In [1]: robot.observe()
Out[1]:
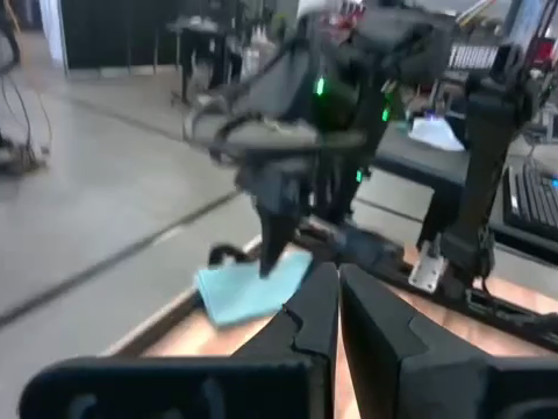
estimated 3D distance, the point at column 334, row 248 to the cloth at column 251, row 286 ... 28 cm
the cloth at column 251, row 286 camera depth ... 61 cm
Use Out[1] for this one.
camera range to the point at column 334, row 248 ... 37 cm
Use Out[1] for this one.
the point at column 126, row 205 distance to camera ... 245 cm
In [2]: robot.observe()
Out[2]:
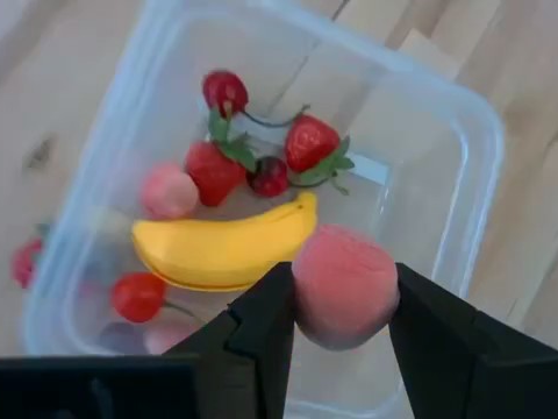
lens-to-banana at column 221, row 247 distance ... 17 cm
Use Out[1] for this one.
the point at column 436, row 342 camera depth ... 6 cm
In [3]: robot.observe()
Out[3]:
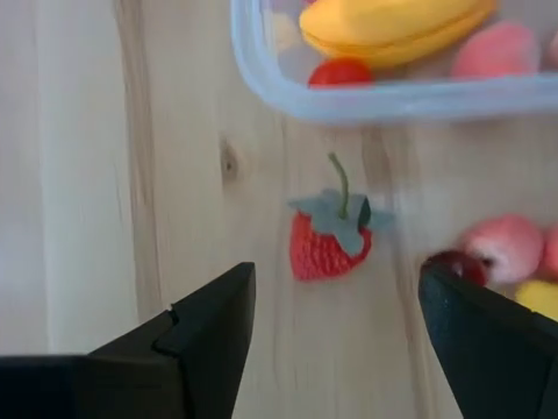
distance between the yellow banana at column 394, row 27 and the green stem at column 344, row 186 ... 6 cm
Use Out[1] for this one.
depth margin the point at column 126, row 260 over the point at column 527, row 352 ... 142 cm
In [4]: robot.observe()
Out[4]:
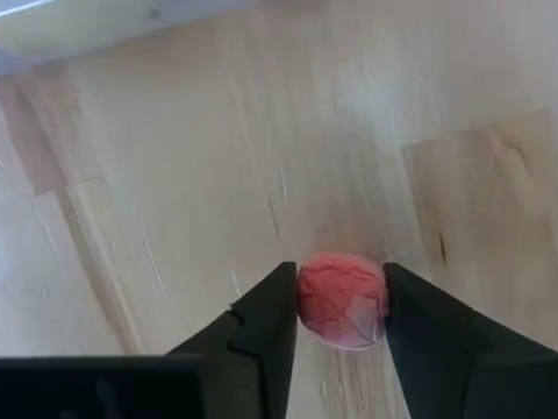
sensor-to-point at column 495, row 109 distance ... 10 cm
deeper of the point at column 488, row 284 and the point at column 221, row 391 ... the point at column 488, row 284
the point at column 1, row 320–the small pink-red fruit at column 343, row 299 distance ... 10 cm
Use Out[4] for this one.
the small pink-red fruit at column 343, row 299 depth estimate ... 9 cm
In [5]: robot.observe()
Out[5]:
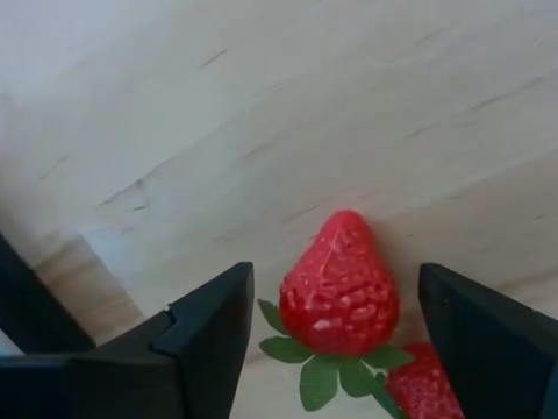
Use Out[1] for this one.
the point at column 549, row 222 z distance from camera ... 73 cm
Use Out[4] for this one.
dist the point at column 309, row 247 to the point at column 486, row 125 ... 6 cm
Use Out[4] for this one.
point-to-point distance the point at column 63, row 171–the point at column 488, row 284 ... 13 cm
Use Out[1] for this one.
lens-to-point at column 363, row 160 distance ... 35 cm
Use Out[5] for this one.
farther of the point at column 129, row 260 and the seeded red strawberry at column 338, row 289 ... the point at column 129, row 260
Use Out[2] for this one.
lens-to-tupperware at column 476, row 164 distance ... 23 cm
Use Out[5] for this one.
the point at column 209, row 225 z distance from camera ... 11 cm
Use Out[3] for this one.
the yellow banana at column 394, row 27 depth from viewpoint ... 14 cm
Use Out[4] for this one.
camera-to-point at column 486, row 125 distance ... 10 cm
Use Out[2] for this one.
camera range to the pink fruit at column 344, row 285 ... 9 cm
